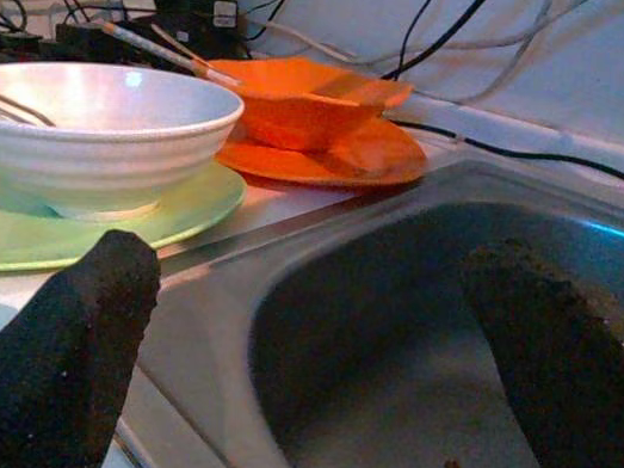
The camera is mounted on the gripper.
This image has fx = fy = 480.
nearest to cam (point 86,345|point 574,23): point 86,345
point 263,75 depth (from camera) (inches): 18.9
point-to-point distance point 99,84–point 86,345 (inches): 11.4
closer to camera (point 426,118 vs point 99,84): point 99,84
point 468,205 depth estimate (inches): 15.2
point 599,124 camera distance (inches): 17.4
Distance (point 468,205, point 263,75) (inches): 9.5
